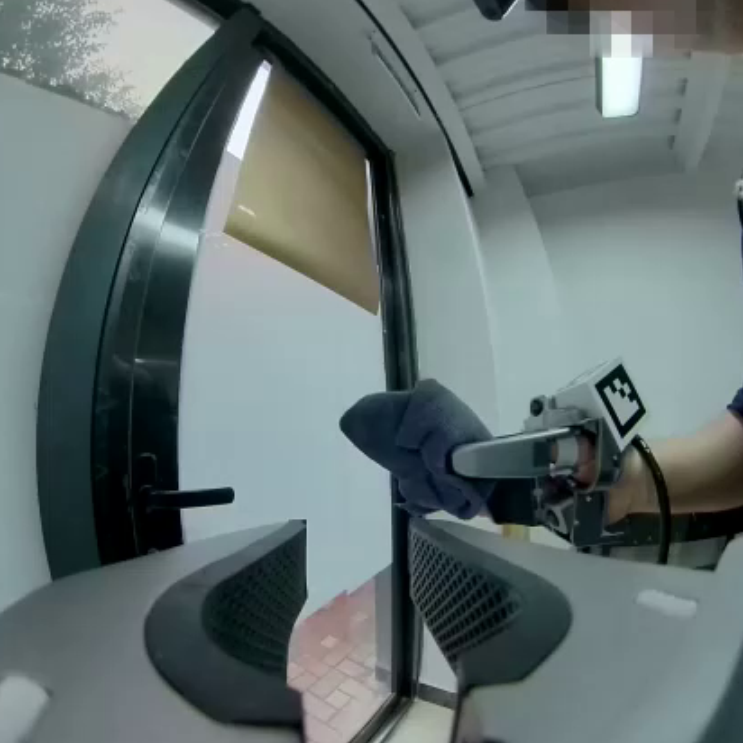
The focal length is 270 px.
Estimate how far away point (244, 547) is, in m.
0.085
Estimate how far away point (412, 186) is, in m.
1.066
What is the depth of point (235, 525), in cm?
44.0
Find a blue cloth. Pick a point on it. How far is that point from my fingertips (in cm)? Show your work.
Where the fingertips would meet: at (371, 523), depth ≈ 11.0 cm
Blue cloth: at (408, 431), depth ≈ 20.4 cm
Ahead = object depth − fingertip depth = 20.4 − 11.0 = 9.4 cm
Right of the fingertips ≈ 3.4 cm
Down from the fingertips ≈ -2.7 cm
Distance = √(ahead² + right² + down²) = √(9.4² + 3.4² + (-2.7)²) = 10.4 cm
